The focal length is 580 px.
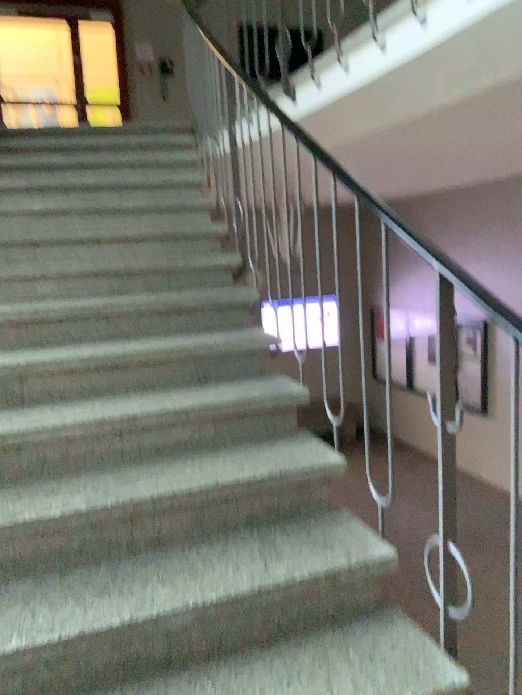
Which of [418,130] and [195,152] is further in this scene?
[195,152]

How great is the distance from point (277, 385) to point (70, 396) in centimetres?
78

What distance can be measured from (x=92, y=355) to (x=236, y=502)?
898mm

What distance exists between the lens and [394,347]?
1521 mm

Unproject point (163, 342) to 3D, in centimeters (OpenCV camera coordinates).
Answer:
(-40, 1, 242)

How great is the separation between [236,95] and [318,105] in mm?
555

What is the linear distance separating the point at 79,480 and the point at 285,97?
2.44 meters

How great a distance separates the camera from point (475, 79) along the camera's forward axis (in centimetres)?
244

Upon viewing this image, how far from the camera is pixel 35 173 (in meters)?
3.77

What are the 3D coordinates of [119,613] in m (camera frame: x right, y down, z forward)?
(-0.33, 0.65, 1.37)

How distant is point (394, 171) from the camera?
4.32 meters

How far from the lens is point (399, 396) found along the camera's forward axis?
60.8 inches

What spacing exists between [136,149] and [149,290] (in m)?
1.83

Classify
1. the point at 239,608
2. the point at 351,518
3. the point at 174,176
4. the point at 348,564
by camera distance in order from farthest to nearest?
the point at 174,176
the point at 351,518
the point at 348,564
the point at 239,608

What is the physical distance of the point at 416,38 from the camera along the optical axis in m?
2.46

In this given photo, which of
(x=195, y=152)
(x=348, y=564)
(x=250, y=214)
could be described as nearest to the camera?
(x=348, y=564)

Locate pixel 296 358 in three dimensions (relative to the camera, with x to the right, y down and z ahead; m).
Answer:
(0.14, 0.07, 2.22)

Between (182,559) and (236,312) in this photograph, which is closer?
(182,559)

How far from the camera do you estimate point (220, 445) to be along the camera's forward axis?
198 cm

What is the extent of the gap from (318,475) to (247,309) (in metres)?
1.10

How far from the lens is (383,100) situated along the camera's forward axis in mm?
2857

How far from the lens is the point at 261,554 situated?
1617 millimetres

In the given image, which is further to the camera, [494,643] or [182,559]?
[494,643]
